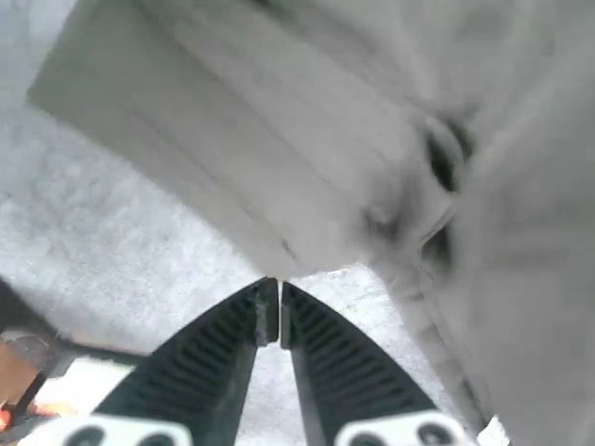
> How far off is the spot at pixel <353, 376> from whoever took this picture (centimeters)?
9.1 cm
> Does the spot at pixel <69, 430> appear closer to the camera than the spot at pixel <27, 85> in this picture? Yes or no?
Yes
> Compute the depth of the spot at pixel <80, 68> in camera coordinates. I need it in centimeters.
14.6 cm
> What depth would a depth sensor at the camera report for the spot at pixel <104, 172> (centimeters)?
17.0 cm
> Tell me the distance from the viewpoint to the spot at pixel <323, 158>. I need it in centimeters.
15.4 cm
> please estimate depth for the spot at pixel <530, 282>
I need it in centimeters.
17.4 cm
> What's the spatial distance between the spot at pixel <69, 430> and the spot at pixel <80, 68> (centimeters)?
11.9 cm
